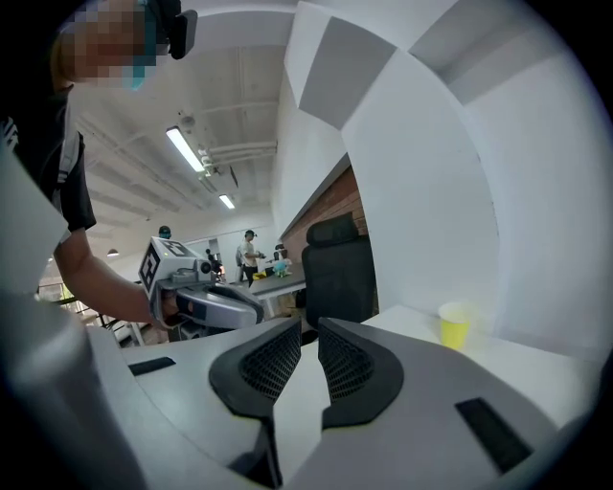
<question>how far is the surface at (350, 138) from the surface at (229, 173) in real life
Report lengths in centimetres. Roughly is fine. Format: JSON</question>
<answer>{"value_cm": 298}</answer>
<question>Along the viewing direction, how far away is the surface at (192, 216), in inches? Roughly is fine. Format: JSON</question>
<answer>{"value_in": 168}</answer>
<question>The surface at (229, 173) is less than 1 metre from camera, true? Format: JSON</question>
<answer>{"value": false}</answer>
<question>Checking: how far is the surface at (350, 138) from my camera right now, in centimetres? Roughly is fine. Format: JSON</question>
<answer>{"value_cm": 48}</answer>
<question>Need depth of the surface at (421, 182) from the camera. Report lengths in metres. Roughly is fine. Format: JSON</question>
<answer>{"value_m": 0.27}</answer>
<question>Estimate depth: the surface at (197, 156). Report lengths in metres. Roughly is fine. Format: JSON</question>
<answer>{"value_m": 1.79}</answer>
